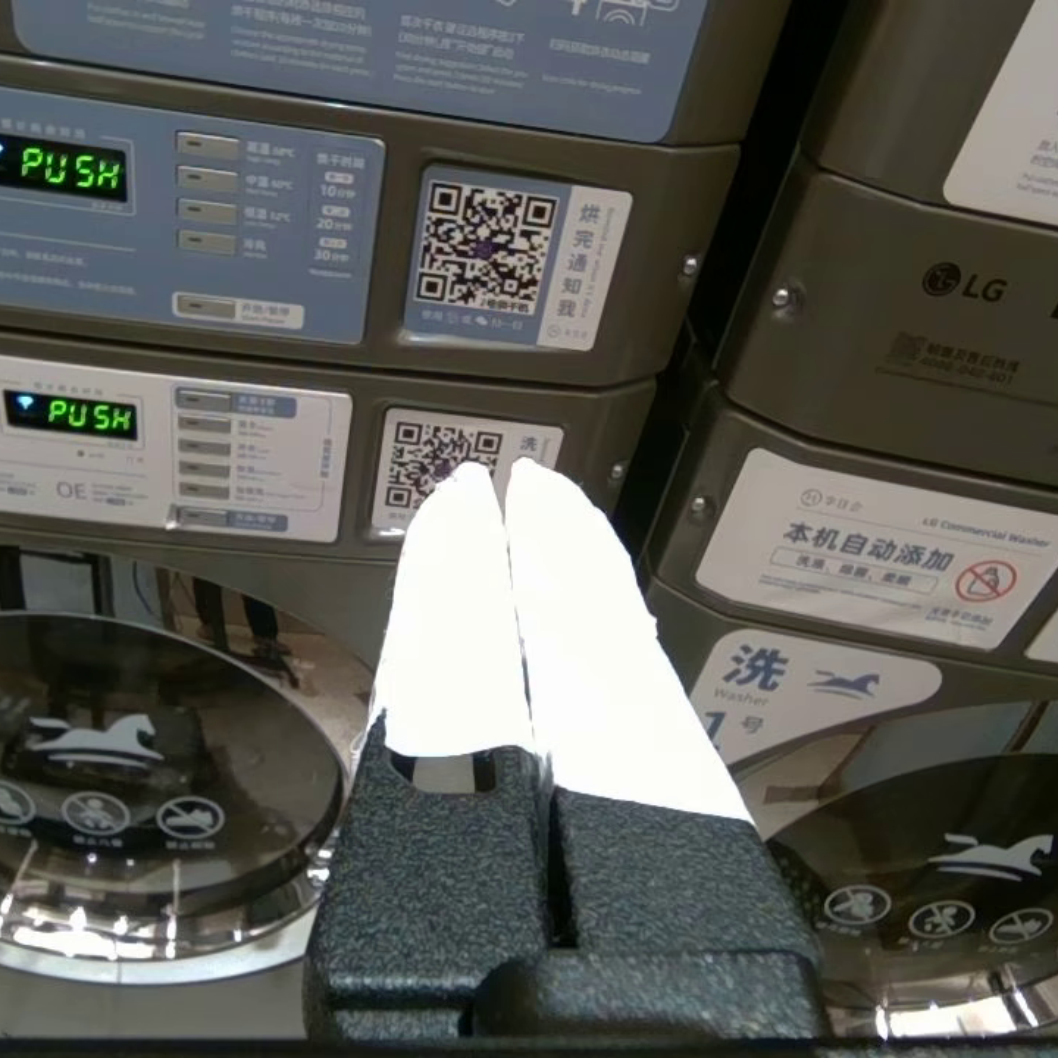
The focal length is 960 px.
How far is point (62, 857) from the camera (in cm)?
81.2
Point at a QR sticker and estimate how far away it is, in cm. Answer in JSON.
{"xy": [487, 222], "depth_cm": 45.5}
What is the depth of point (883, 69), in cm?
41.5
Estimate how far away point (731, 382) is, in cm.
52.9
